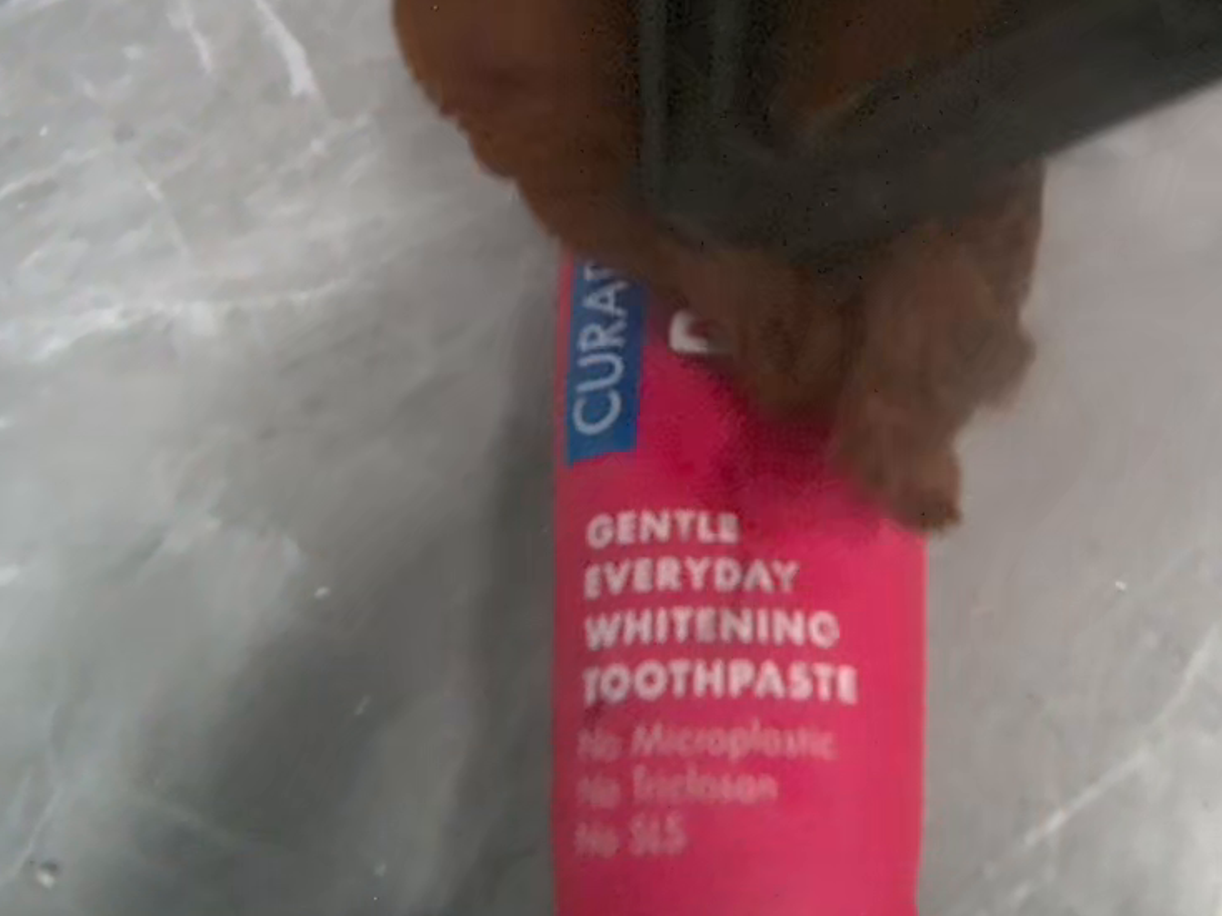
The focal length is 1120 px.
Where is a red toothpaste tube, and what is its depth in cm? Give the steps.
Pixel: (740, 590)
Opposite edges: (552, 809), (920, 809)
Span in the image = 920 − 552 = 368 px
True span ≈ 3.1 cm
Distance = focal length × true span / span in the image = 1120 × 3.1 / 368 = 9.4 cm
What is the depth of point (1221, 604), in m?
0.116
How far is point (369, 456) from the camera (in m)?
0.133
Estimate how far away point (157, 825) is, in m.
0.128
